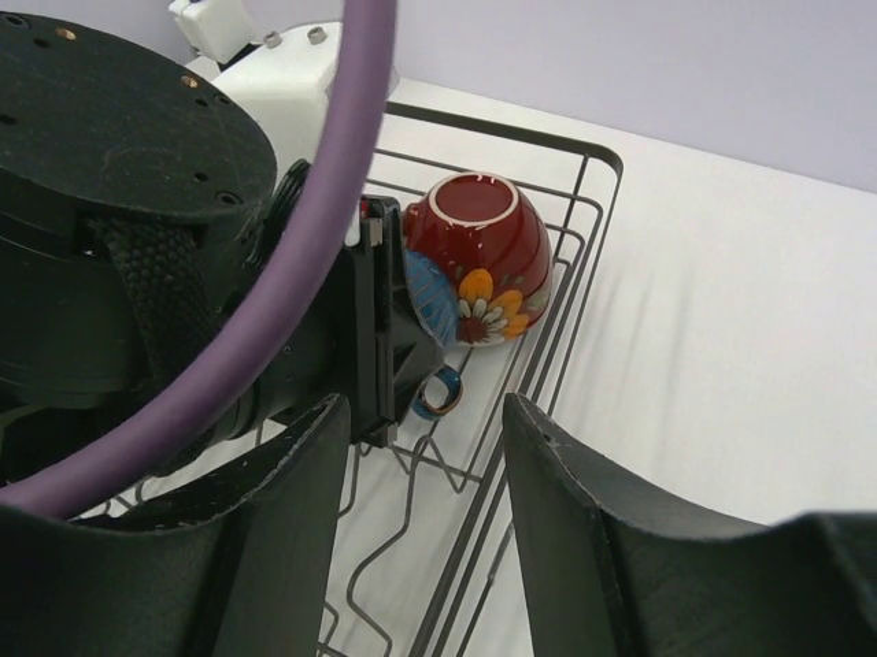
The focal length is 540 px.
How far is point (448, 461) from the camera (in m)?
0.340
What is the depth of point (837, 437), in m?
0.342
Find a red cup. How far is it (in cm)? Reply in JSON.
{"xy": [476, 225], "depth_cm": 31.8}
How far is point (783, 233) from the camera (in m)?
0.461
